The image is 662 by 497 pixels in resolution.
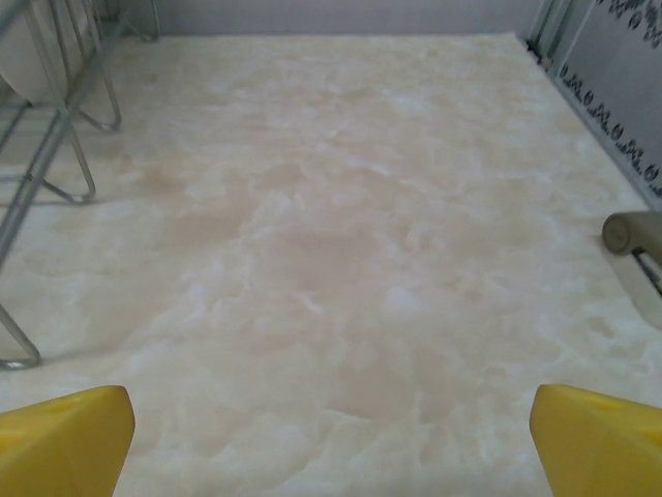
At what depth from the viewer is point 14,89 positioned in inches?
9.84

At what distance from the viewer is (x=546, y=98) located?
1.186 feet

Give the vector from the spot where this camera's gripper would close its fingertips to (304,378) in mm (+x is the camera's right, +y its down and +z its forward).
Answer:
(-13, 25, 102)

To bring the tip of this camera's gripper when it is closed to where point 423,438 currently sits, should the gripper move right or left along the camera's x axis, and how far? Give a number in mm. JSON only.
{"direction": "right", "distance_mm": 41}

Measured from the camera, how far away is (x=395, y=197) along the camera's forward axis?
0.272 meters

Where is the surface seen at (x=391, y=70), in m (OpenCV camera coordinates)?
(0.056, -0.171, 0.380)

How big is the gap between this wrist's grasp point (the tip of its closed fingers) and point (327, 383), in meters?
0.105

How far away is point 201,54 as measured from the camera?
388 mm

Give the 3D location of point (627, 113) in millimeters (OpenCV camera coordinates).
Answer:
(280, -132, 380)

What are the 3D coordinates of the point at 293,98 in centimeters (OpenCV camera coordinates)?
(-3.2, -13.1, 34.5)

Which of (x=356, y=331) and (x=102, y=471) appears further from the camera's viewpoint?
(x=356, y=331)

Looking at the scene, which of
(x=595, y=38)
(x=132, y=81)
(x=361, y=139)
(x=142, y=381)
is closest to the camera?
(x=142, y=381)

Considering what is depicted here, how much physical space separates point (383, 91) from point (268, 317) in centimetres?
24.1

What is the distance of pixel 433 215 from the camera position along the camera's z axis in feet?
0.865

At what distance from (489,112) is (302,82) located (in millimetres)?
165

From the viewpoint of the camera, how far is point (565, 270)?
0.794 feet

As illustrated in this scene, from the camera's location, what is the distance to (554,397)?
0.283ft

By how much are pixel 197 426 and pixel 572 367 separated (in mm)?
185

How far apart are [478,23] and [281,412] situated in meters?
0.472

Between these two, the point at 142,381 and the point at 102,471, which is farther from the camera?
the point at 142,381

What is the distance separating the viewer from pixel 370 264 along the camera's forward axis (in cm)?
23.7

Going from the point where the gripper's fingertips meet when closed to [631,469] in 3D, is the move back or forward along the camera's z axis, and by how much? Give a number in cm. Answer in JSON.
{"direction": "back", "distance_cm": 2.8}

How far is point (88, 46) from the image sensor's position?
33.2cm

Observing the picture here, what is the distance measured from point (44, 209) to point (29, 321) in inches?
3.30

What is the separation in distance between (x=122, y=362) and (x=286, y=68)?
293mm

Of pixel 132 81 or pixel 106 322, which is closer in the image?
pixel 106 322

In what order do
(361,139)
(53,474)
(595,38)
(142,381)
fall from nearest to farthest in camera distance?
(53,474)
(142,381)
(361,139)
(595,38)
